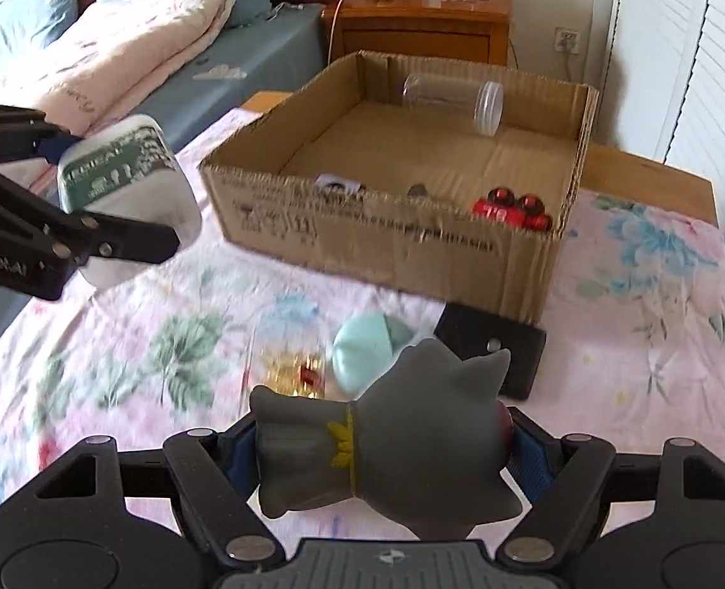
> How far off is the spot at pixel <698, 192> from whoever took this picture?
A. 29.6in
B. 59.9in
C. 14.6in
C
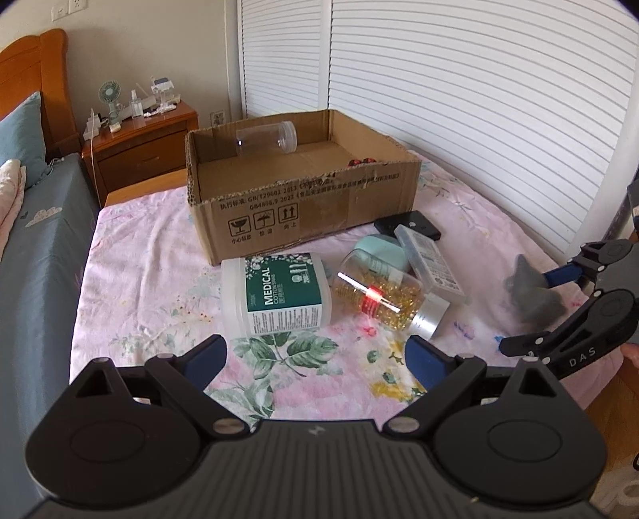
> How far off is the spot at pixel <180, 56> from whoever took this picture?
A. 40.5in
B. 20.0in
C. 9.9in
A
